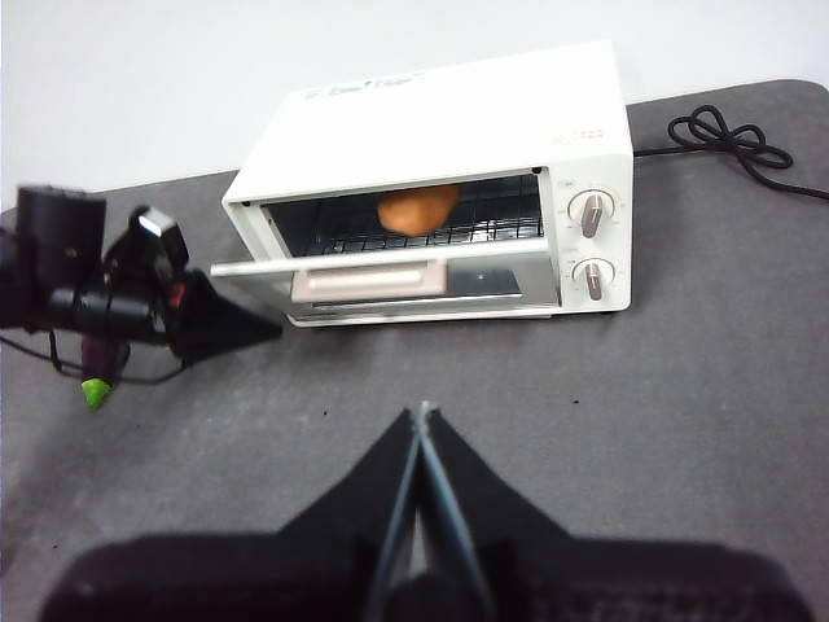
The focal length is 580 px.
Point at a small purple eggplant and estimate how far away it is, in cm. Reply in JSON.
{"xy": [95, 390], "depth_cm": 65.6}
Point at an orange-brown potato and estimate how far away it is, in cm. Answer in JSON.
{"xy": [417, 209], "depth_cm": 53.1}
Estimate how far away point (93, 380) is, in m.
0.662
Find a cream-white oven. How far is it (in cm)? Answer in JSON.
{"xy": [441, 117], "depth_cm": 54.5}
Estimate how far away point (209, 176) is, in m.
1.005
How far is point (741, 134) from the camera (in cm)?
73.9
